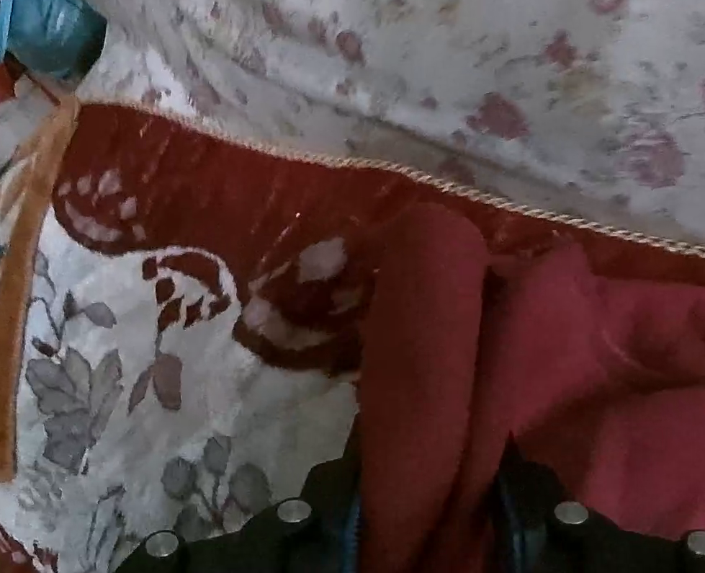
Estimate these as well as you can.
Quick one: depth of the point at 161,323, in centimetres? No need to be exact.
33 centimetres
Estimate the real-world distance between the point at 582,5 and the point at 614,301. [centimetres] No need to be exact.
13 centimetres
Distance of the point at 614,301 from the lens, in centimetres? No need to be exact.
16 centimetres
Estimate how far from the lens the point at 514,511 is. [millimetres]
76 millimetres
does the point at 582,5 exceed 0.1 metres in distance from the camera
yes
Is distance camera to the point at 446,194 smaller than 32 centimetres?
yes
